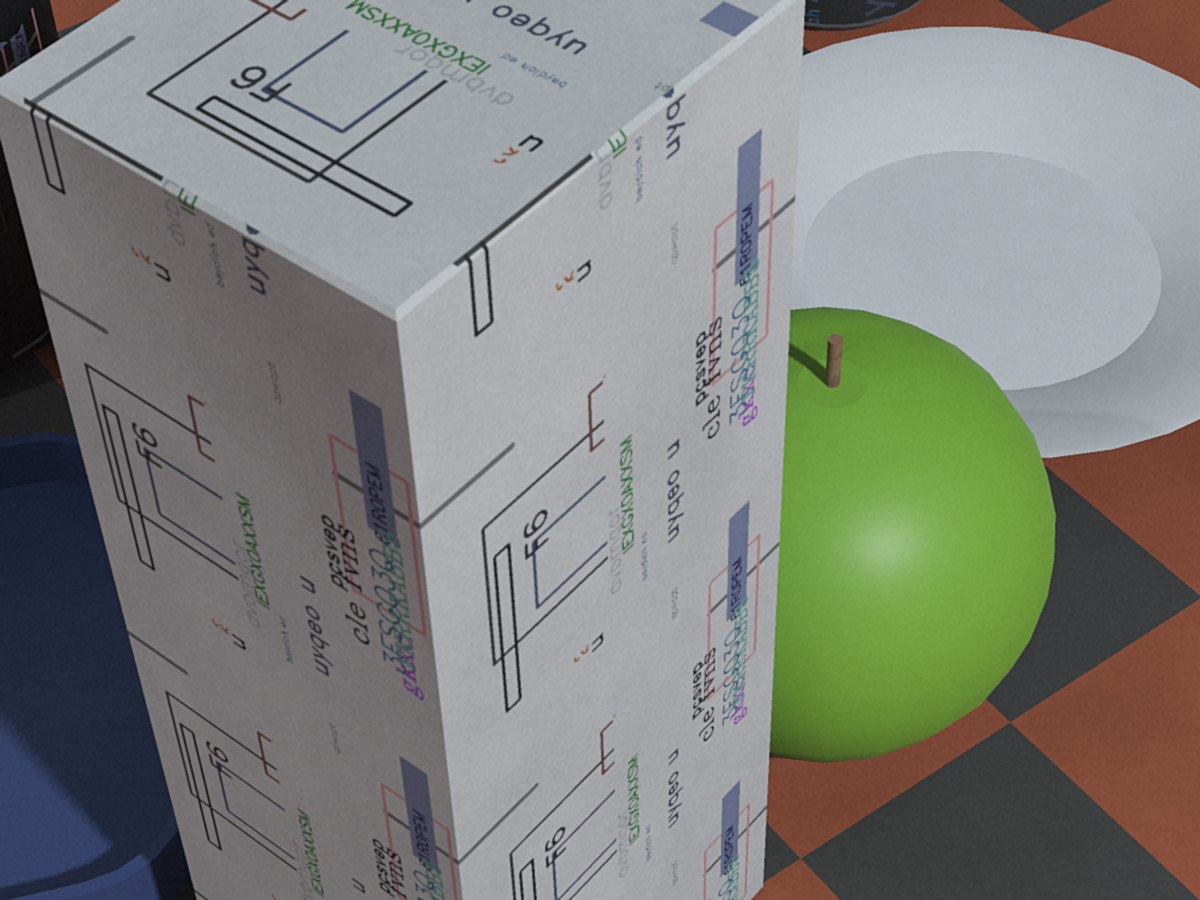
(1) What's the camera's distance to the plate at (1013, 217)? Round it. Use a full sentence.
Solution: The z-distance from the camera to the plate at (1013, 217) is 21 inches.
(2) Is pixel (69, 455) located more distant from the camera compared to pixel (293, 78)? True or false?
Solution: true
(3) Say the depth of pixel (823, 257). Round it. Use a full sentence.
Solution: In camera coordinates, pixel (823, 257) has a depth of 21 inches.
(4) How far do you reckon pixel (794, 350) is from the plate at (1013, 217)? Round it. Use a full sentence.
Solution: The Euclidean distance from pixel (794, 350) to the plate at (1013, 217) measures 6 inches.
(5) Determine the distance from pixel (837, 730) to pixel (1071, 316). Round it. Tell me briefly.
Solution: Straight-line distance, pixel (837, 730) to pixel (1071, 316): 6 inches.
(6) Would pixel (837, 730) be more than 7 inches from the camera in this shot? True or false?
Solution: true
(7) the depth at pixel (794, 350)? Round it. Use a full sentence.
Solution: Pixel (794, 350) sits 16 inches from the camera.
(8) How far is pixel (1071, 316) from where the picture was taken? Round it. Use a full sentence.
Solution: The camera depth at pixel (1071, 316) is 20 inches.
